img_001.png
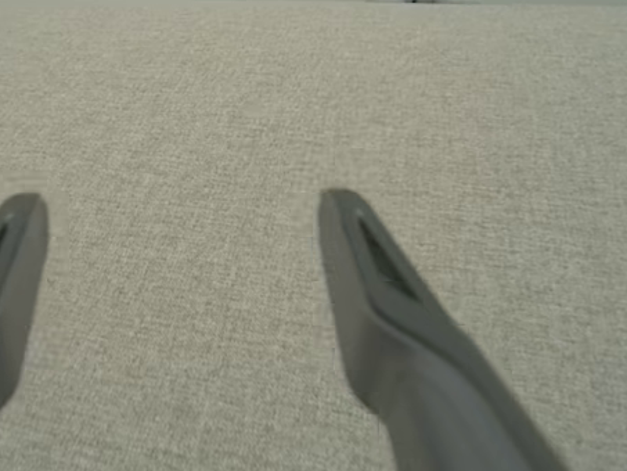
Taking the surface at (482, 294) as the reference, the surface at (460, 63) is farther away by 0.102 meters.
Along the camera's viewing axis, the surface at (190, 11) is 0.389 meters out.
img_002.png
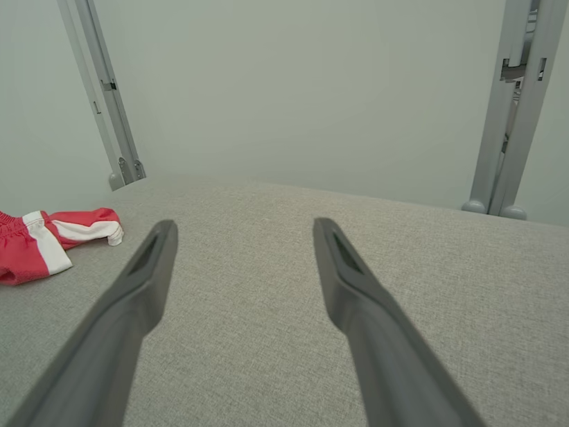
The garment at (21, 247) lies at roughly 0.382 meters from the camera.
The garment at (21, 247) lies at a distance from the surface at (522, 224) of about 0.596 meters.
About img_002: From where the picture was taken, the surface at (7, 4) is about 0.660 meters away.
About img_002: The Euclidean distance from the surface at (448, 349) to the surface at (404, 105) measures 0.529 meters.
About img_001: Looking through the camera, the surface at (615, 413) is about 0.196 meters away.
